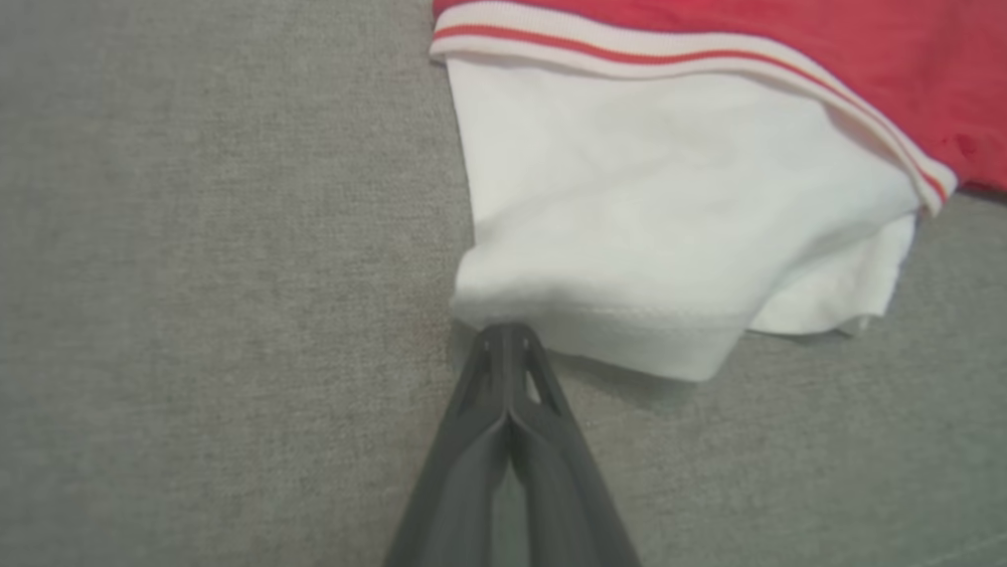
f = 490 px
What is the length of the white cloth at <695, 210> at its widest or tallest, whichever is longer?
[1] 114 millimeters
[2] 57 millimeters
[1] 114 millimeters
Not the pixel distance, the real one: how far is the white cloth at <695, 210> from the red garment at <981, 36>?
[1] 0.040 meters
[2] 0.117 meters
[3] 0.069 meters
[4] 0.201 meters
[4] 0.201 meters
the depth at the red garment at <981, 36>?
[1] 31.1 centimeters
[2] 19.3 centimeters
[2] 19.3 centimeters
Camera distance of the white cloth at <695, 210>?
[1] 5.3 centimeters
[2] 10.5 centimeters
[2] 10.5 centimeters
